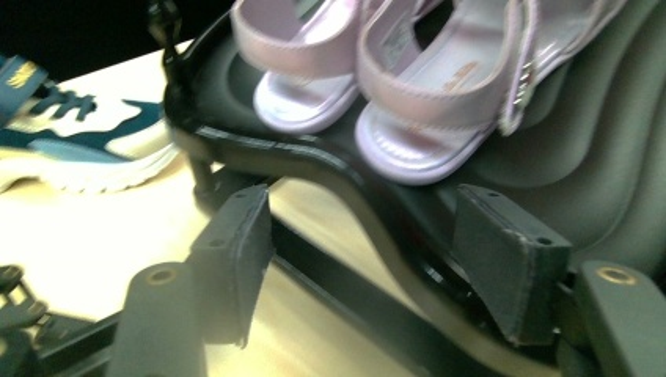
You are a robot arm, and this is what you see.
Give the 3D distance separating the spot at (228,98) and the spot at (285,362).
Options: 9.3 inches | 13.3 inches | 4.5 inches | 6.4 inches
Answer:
6.4 inches
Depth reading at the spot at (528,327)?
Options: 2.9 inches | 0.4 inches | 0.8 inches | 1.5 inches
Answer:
2.9 inches
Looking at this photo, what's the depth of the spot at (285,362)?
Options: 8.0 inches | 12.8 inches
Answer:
8.0 inches
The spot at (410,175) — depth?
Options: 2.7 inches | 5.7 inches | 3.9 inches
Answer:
5.7 inches
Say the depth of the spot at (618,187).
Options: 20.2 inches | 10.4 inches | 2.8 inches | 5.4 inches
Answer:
5.4 inches
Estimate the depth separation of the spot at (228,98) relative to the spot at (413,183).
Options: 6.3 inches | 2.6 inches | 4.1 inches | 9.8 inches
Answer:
2.6 inches
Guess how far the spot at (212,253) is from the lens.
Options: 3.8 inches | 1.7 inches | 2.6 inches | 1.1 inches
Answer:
2.6 inches
